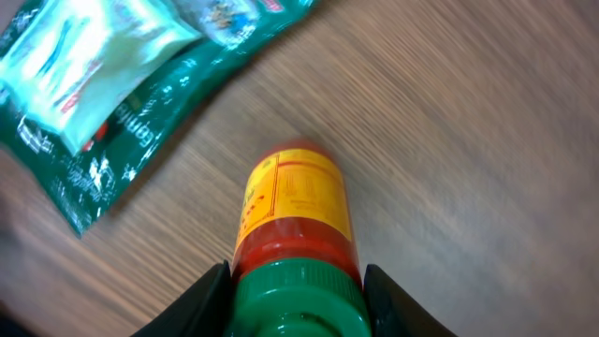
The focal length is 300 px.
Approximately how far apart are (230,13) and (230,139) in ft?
0.282

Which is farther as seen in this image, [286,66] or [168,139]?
[168,139]

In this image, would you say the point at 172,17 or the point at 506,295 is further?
the point at 506,295

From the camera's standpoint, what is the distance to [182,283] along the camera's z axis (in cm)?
27.3

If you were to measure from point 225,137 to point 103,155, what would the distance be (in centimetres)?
9.1

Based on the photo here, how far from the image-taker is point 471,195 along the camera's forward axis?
228 millimetres

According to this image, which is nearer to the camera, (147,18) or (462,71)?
(147,18)

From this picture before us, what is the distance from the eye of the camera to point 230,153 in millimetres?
234

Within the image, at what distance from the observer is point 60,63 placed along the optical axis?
17.6cm

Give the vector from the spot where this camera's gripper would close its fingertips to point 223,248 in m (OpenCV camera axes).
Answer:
(-0.062, 0.034, 0.163)

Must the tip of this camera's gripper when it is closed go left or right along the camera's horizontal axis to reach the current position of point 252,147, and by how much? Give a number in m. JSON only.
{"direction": "left", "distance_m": 0.033}

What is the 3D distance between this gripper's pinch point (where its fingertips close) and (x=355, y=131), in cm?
14.7

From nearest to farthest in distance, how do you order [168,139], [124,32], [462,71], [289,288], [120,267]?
[289,288] < [124,32] < [462,71] < [168,139] < [120,267]

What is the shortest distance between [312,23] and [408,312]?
189 mm

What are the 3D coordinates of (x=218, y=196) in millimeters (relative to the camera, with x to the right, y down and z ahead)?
(-63, 23, 245)

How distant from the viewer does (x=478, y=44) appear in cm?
19.9

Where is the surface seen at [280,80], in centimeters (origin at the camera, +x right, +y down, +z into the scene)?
(-1.2, -6.2, 21.6)

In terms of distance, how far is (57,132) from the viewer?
0.638 feet

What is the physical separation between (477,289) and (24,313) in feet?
1.402

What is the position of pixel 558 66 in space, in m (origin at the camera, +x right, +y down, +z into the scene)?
(0.173, -0.067, 0.199)

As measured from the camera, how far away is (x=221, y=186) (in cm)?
24.2

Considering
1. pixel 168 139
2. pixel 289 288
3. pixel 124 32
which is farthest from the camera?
pixel 168 139

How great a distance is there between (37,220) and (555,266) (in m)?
0.437

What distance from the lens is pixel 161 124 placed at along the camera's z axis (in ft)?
0.705

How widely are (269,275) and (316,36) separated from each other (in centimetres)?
17.5

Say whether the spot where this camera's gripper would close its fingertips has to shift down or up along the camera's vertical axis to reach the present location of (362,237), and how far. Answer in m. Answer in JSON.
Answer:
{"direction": "down", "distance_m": 0.021}

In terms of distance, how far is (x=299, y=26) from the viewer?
20.5 cm
